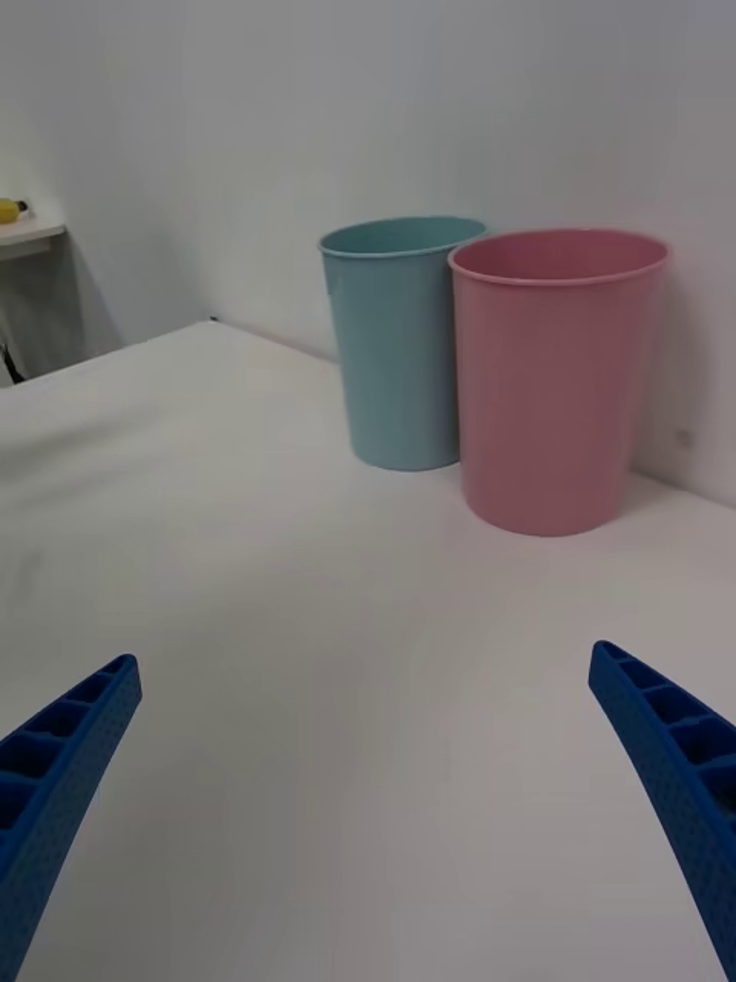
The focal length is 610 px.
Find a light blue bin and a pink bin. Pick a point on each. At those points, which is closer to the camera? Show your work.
Light blue bin: at (391, 298), depth ≈ 52.8 cm
Pink bin: at (552, 356), depth ≈ 43.4 cm
Compare the depths: 43.4 < 52.8
Closer: pink bin
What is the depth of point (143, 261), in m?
1.30
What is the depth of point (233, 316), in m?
1.10
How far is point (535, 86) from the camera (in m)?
0.51
